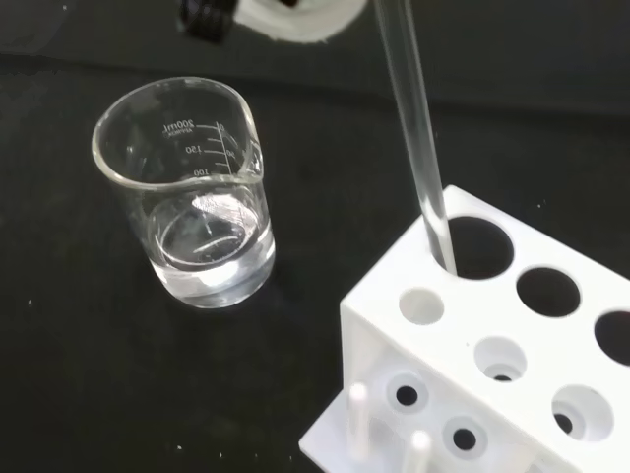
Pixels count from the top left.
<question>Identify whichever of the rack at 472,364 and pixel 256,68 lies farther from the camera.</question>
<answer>Pixel 256,68.</answer>
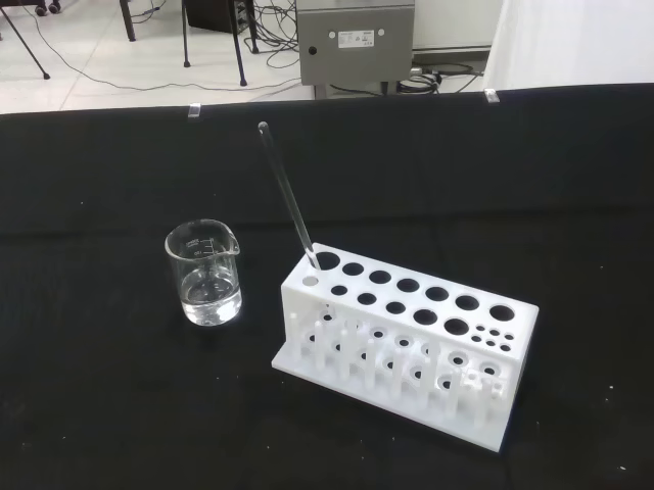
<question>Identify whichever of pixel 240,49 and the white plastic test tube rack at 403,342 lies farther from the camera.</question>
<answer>Pixel 240,49.</answer>
